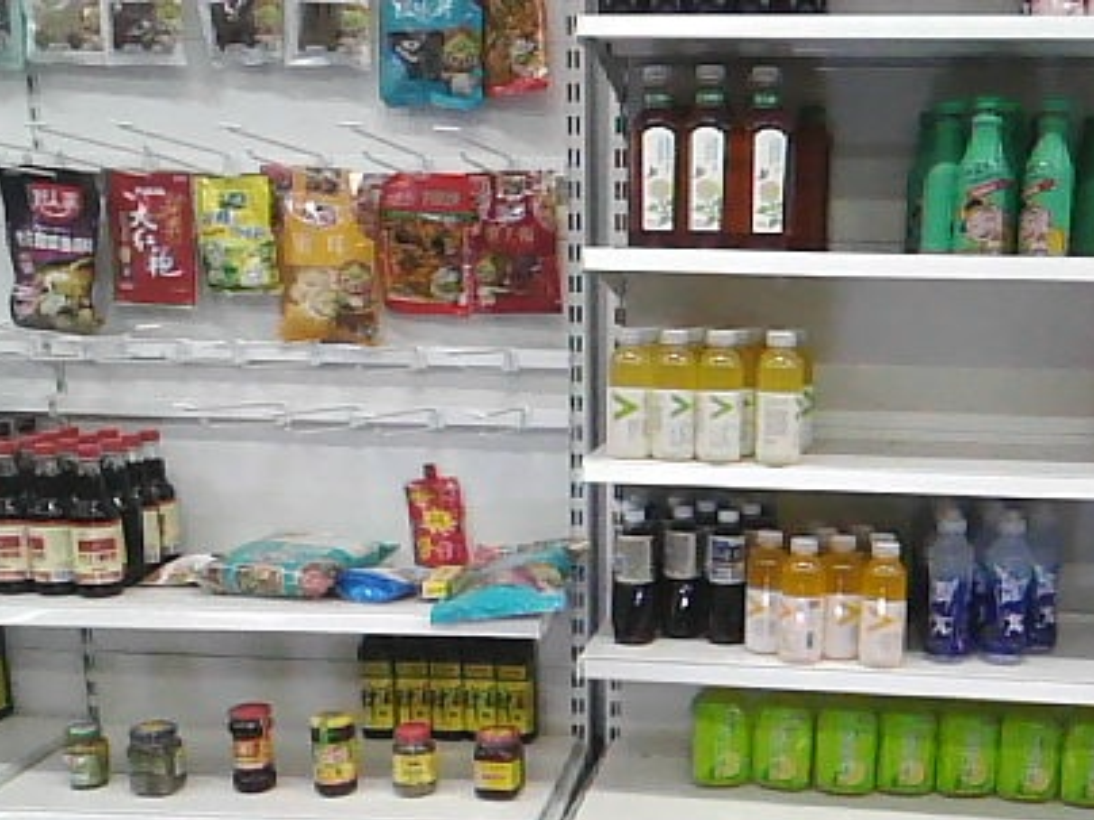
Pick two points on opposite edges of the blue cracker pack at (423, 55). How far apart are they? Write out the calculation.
Real size ≈ 15.9 cm
Opposite edges: (380, 55), (483, 55)
Apparent size = 483 - 380 = 103 px
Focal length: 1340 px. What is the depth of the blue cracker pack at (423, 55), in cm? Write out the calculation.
Distance from the camera = focal length * real size / apparent size = 1340 * 15.9 / 103 = 206.9 cm
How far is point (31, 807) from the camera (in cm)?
206.3
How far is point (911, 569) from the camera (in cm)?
208.5
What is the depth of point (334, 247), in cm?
213.2
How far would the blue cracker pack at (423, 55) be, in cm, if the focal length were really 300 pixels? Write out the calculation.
Distance from the camera = focal length * real size / apparent size = 300 * 15.9 / 103 = 46.3 cm
